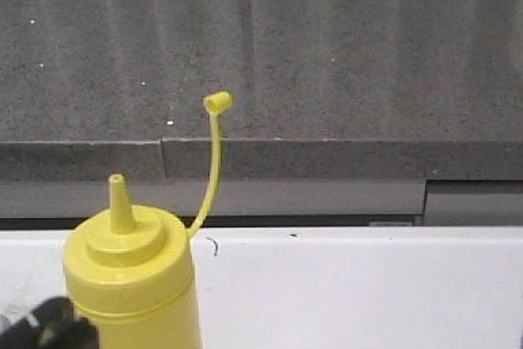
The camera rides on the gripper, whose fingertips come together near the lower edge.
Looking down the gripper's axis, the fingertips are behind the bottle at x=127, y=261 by 17.7 centimetres.
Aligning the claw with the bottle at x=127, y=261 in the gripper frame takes 8.1 centimetres left and 8.5 centimetres down.
